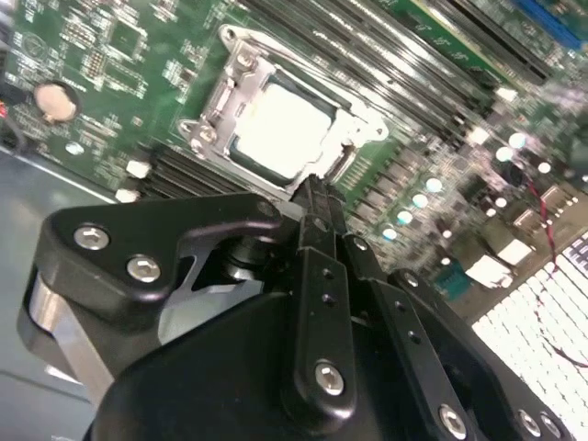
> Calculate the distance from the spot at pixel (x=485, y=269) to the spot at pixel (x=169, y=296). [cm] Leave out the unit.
20
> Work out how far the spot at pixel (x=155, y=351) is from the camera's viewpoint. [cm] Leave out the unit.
6
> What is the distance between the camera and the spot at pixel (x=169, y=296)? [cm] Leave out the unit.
7
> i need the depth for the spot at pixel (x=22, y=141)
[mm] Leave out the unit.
196
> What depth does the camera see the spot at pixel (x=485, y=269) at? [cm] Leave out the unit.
22
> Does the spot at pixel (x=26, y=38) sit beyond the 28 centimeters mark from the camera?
no
